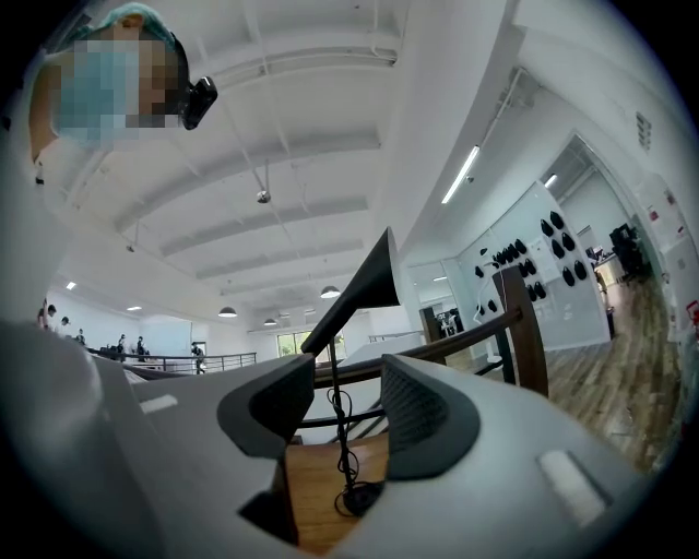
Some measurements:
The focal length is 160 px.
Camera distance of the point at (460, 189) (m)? 2.7 m.
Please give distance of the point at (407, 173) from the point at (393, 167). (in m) 0.5 m.
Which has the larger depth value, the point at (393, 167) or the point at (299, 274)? The point at (299, 274).
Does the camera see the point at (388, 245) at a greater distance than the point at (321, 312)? Nope.
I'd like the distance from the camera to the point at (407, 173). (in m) 1.7 m.
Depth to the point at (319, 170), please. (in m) 2.7 m.
